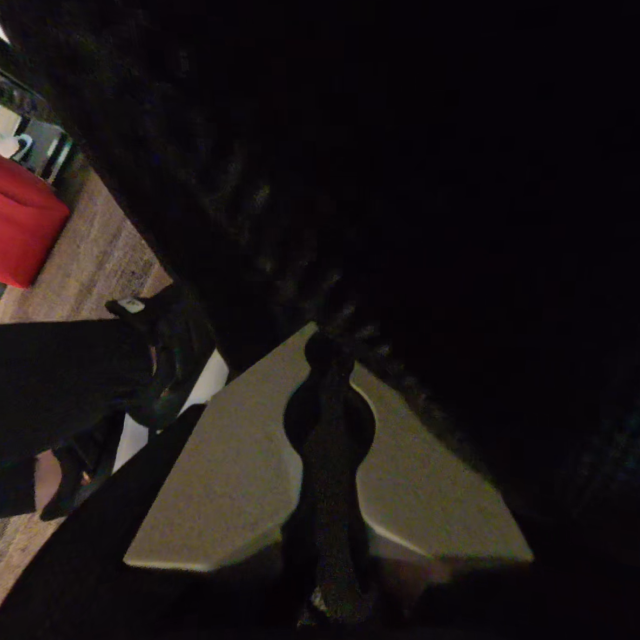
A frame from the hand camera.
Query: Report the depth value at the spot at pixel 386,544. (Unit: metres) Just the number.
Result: 0.065
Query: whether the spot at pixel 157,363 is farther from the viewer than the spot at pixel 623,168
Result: yep
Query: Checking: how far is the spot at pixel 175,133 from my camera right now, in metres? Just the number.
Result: 0.043
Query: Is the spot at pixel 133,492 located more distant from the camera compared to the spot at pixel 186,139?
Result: yep
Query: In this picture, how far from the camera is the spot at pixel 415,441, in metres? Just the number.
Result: 0.082
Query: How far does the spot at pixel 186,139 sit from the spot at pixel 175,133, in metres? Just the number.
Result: 0.001
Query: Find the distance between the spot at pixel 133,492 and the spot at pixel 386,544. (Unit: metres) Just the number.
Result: 0.043
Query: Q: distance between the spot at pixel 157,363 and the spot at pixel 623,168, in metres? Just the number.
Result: 0.568
